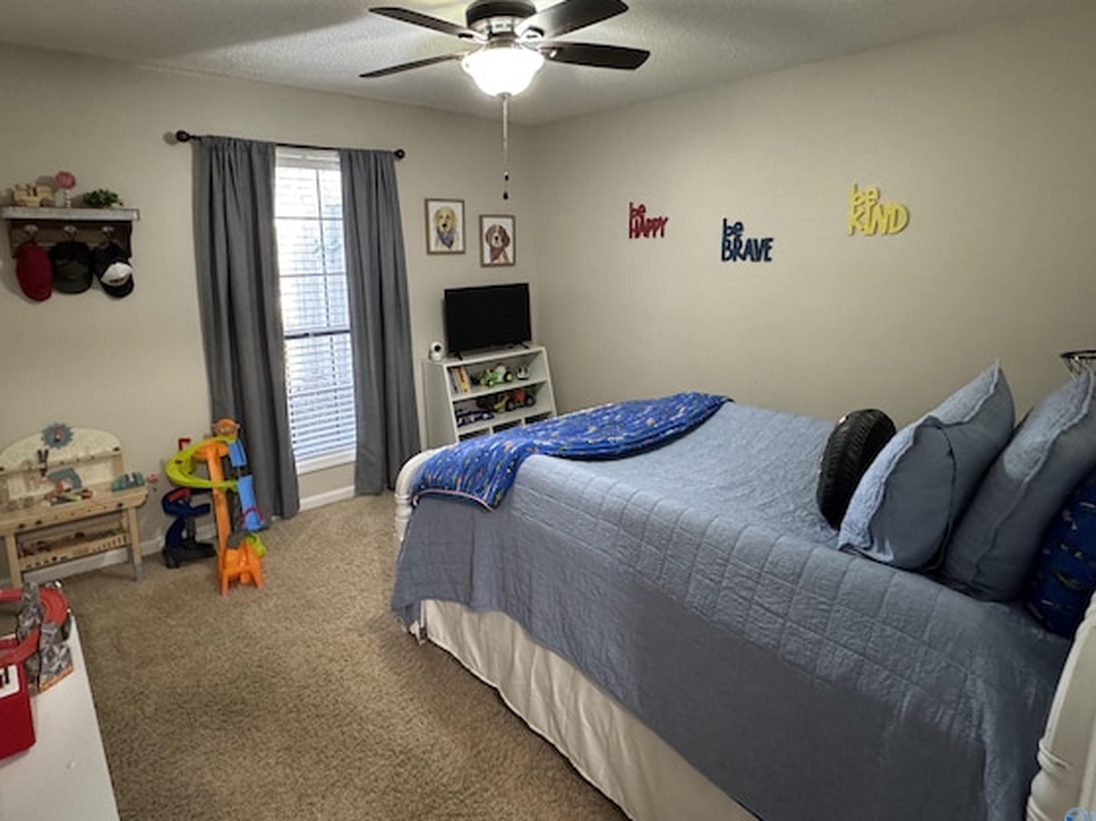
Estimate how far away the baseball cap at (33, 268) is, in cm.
275.4
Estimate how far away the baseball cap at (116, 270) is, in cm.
295.5
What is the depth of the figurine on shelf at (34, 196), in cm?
271.0
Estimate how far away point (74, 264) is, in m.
2.87
